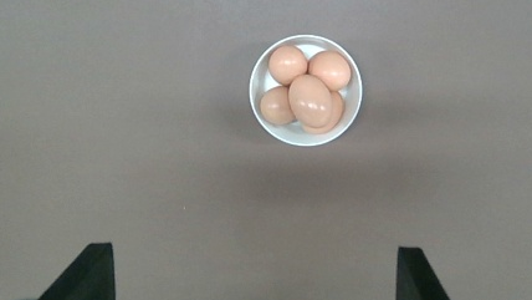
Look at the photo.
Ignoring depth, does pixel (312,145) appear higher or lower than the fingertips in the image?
Higher.

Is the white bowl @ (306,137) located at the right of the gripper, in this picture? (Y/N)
Y.

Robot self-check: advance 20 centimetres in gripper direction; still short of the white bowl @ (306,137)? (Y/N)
Y.

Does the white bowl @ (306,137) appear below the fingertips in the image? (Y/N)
N.

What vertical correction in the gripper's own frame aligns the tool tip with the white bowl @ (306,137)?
Down 4.3 centimetres.

